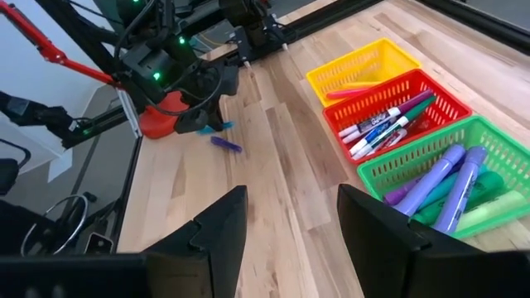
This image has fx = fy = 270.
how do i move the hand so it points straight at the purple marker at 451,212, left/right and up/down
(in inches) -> 6.8 to the right, then 3.9 down
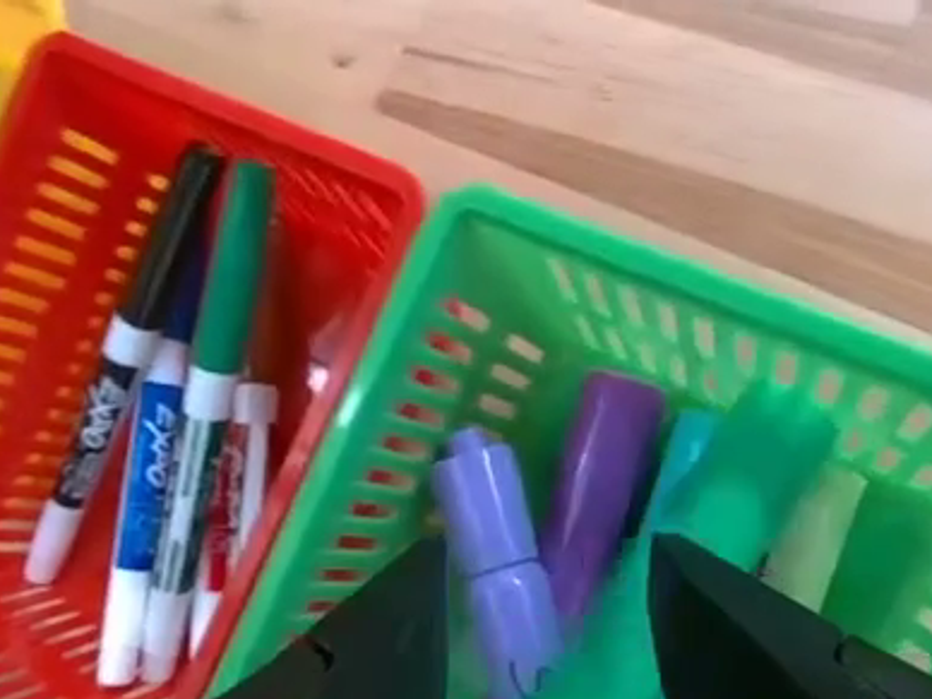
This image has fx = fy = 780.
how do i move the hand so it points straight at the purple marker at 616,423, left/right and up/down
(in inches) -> 0.6 to the right, then 0.2 up
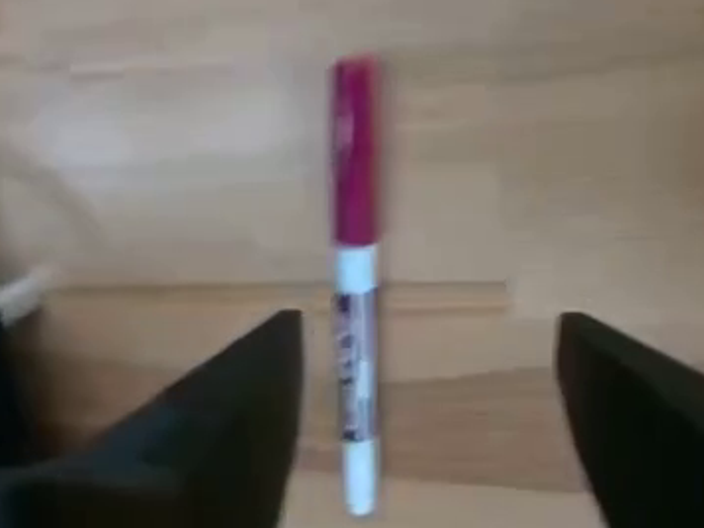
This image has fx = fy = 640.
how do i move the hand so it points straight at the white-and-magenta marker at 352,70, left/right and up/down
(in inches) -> 0.7 to the left, then 1.6 up
